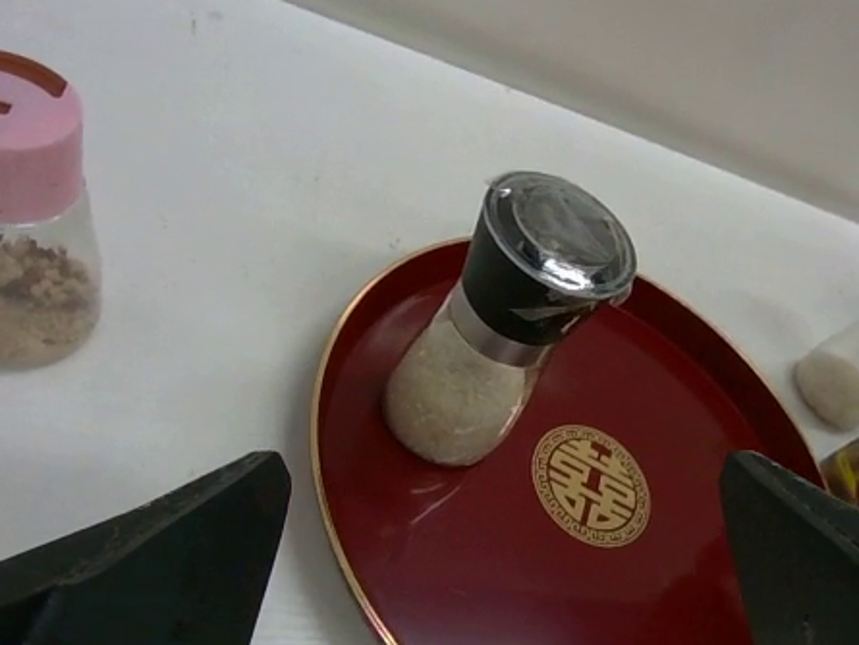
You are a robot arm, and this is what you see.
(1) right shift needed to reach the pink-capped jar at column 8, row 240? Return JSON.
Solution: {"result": false}
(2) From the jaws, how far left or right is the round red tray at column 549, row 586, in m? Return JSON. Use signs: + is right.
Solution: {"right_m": 0.016}
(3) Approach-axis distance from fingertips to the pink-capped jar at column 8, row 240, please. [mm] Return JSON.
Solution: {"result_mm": 114}
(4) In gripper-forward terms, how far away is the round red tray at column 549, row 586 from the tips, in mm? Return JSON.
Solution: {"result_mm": 66}
